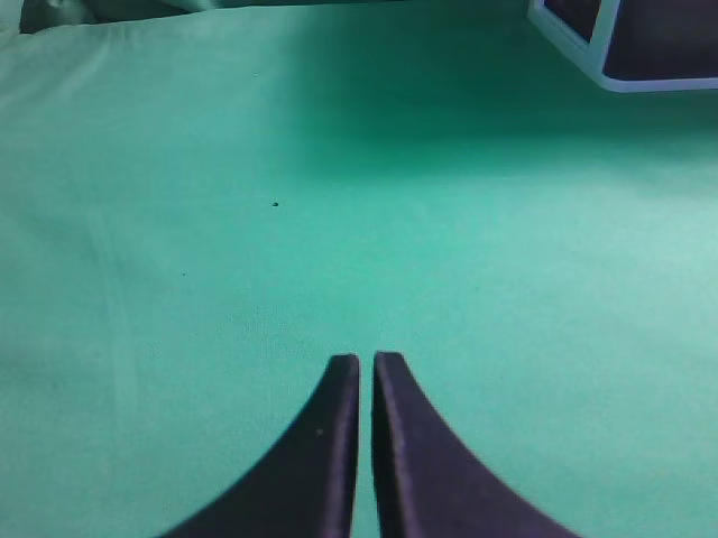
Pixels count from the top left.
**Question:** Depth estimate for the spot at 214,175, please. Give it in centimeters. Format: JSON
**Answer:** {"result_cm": 41.2}

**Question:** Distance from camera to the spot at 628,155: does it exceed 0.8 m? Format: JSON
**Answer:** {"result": false}

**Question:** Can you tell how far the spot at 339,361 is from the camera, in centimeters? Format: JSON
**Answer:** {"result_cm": 11.1}

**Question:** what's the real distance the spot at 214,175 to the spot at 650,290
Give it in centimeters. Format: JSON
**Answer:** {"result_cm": 29.9}

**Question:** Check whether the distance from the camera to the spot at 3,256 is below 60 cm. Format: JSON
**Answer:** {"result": true}

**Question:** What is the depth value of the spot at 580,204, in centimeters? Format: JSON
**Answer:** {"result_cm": 38.1}

